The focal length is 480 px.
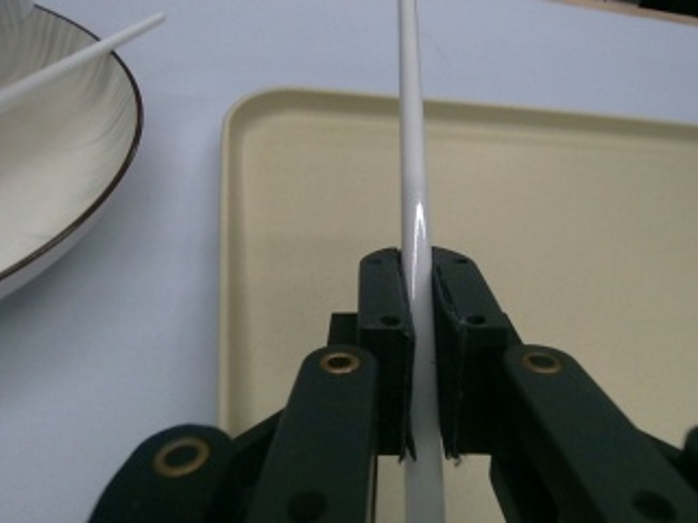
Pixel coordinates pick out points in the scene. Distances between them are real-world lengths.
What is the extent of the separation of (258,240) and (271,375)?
53 millimetres

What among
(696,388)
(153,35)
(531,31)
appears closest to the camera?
(696,388)

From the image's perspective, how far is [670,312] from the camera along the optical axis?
188mm

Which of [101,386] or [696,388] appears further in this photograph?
[696,388]

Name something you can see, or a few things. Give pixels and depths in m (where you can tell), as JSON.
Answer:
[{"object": "plate", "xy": [11, 219], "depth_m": 0.154}, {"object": "chopstick", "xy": [411, 164]}, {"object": "tray", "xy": [611, 271], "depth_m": 0.197}]

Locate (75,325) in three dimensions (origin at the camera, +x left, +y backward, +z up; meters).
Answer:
(0.081, -0.142, -0.019)

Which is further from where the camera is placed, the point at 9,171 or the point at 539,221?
the point at 539,221

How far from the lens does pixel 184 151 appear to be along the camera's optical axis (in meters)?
0.199

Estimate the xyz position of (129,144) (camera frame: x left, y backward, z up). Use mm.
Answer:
(70, -153, 37)

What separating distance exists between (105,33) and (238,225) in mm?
155

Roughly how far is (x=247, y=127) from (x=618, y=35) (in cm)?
36.3

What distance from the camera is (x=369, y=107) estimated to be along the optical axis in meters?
0.234

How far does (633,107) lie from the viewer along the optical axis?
0.310 m

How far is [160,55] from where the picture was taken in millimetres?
244

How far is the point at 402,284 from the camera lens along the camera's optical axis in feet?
0.309

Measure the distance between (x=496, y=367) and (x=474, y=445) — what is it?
1.5cm

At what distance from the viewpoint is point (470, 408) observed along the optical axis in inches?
3.06

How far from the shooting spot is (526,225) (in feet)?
0.674
